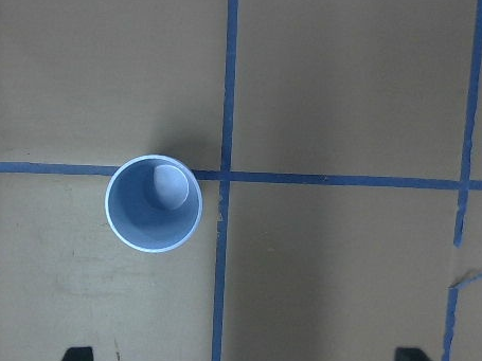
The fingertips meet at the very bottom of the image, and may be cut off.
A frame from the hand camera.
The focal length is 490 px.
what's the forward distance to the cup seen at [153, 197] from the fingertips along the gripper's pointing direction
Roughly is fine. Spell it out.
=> Thirteen inches.
